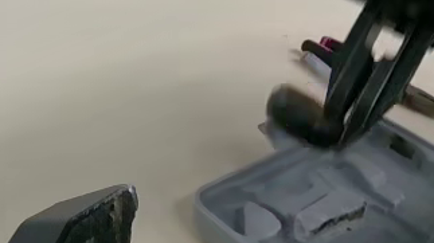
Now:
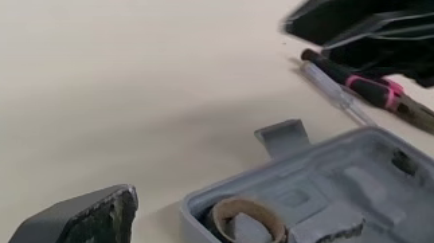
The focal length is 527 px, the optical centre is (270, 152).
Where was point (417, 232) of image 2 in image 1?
[417, 212]
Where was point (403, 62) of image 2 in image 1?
moved
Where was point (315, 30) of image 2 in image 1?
moved
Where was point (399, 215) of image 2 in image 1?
[400, 197]
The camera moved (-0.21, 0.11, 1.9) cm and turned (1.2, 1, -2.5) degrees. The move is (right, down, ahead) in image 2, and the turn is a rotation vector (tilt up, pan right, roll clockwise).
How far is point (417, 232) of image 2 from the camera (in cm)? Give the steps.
In image 1: (417, 212)
Lens distortion: small
With the camera's turn undone = (417, 212) rotated by (-1.2, -1, 2.5) degrees = (405, 229)
Parallax in x = 405 - 417 = -12 px
Pixels from centre = 405 - 270 = 135 px
Depth = (focal length × move right - pixels from centre × move ahead) / parallax = (527 × (-0.21) - 135 × 1.9) / (-12) = (-110.67 - 256.5) / (-12) = -367.17 / (-12) = 30.6 cm
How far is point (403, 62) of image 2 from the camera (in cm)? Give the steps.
In image 1: it moved, so can't triangulate
Depth ≈ 24.2 cm
